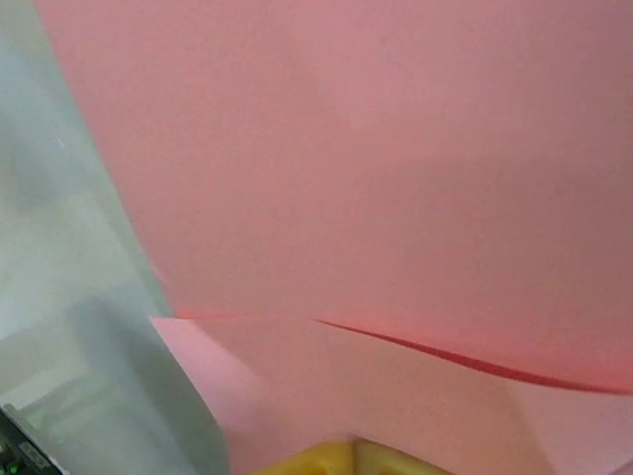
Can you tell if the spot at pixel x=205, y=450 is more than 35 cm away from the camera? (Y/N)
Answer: N
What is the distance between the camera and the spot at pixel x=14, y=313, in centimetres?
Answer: 25.5 cm
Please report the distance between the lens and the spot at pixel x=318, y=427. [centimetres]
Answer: 9.6 cm
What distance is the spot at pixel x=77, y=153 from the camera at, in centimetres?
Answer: 12.6 cm
